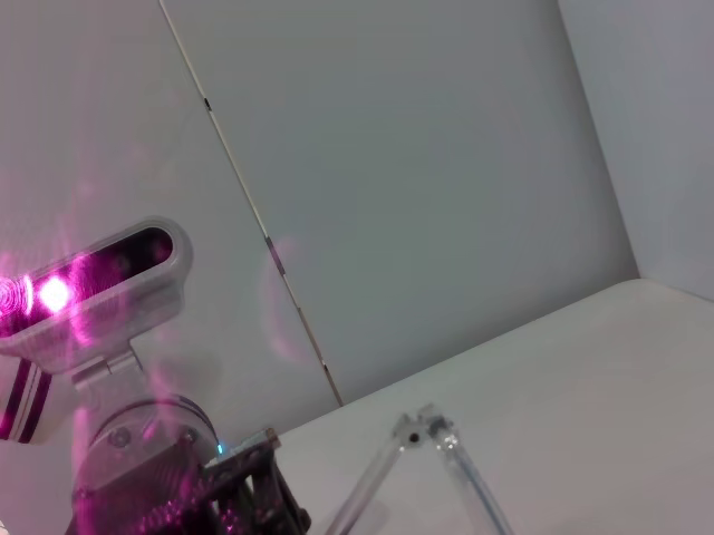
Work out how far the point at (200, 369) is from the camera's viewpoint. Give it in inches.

It's about 29 in away.

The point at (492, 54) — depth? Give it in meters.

0.69 m.

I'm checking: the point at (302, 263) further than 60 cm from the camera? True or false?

true

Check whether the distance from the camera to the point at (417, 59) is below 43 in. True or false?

true

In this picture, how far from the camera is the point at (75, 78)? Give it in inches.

Roughly 25 in from the viewpoint.

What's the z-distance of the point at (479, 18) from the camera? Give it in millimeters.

The depth is 676 mm.

